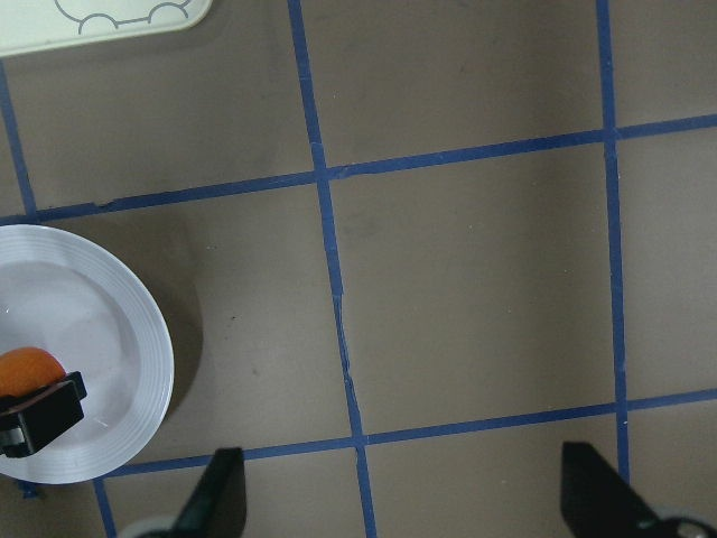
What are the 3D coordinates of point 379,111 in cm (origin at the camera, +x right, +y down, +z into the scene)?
(1.1, -12.5, 42.1)

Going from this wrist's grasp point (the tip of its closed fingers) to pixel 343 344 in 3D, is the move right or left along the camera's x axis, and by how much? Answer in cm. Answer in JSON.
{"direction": "left", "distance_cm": 3.0}

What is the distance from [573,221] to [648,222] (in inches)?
2.53

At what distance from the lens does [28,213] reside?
1.424 ft

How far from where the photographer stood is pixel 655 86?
1.370ft

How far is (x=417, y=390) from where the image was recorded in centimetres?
46.5

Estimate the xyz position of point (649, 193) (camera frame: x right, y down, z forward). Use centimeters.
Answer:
(23.8, -6.1, 43.4)

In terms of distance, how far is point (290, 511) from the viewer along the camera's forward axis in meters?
0.487

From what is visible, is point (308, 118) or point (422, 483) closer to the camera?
point (308, 118)

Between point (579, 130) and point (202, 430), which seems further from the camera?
point (202, 430)

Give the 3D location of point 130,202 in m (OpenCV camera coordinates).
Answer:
(-0.196, -0.053, 0.432)

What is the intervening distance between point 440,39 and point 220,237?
24.1 cm

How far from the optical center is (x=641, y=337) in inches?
17.99

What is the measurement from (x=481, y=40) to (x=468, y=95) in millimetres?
43

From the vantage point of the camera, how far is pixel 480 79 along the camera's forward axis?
41.6 cm

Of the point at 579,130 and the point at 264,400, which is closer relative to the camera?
the point at 579,130

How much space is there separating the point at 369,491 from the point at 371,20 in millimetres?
411

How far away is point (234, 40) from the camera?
1.344ft

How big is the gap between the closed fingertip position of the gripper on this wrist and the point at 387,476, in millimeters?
349

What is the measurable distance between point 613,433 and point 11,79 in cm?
59.8

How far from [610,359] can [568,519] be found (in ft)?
1.169

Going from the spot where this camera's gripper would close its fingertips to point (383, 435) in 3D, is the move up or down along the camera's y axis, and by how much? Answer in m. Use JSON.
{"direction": "down", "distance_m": 0.095}

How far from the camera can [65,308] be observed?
1.448ft

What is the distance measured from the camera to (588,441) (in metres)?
0.475

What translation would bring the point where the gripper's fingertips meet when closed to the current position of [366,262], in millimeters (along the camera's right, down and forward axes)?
(-9, -62, 284)
